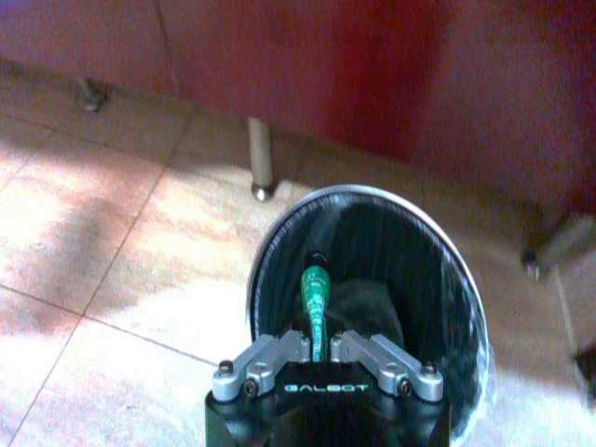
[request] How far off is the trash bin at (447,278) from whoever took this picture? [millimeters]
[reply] about 337 millimeters
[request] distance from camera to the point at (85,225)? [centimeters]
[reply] about 64.0 centimeters
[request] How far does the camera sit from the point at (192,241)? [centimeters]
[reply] about 63.6 centimeters
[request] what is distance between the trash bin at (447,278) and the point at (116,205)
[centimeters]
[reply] about 66.3 centimeters
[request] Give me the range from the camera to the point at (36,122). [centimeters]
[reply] about 76.6 centimeters
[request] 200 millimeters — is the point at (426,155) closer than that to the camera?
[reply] nope
